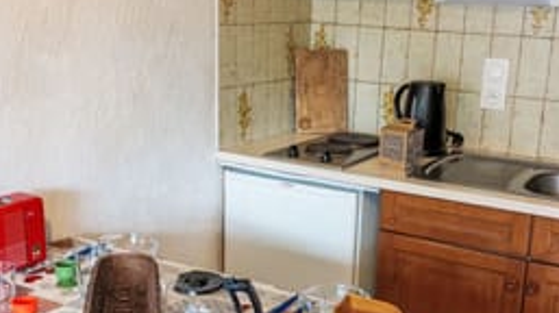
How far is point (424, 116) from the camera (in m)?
2.568
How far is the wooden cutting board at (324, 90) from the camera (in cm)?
285.7
